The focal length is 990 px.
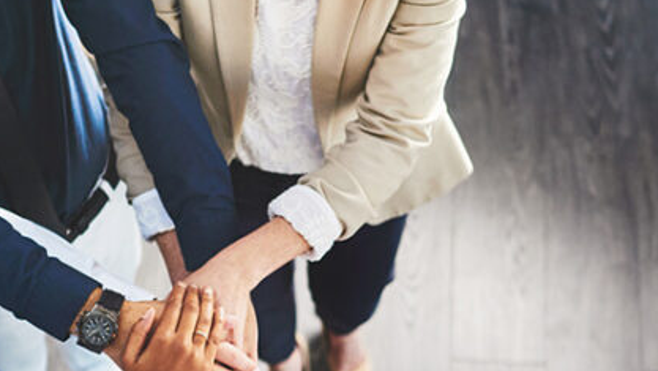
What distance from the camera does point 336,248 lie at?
1945mm

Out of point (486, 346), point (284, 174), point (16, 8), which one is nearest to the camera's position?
point (16, 8)

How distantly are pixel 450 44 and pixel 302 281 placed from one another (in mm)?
1062

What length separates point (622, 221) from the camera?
2.48 metres

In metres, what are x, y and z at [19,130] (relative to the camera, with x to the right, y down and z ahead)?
(-0.46, -0.08, 1.51)

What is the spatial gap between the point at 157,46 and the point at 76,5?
0.40 ft

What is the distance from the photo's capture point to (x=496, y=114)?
260 centimetres

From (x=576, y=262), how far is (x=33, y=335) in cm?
129

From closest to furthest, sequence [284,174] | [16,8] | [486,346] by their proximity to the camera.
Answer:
[16,8] → [284,174] → [486,346]

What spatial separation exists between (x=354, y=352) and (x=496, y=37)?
974 mm

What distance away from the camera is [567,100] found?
2.61m

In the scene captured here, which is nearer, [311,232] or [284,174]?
[311,232]

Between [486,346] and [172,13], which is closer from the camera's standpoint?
[172,13]

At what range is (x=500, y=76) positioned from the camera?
264cm

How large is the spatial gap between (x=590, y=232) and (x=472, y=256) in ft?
1.01

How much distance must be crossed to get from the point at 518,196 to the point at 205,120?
118cm

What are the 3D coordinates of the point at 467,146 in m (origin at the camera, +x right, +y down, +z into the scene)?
(0.36, -0.10, 2.56)

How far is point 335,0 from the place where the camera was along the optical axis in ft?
4.73

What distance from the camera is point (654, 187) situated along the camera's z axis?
8.24ft

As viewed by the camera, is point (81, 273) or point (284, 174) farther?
point (284, 174)

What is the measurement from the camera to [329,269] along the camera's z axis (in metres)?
2.02

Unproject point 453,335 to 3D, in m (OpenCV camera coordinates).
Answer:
(0.30, 0.36, 2.37)

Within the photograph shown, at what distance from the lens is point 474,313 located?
7.83 ft
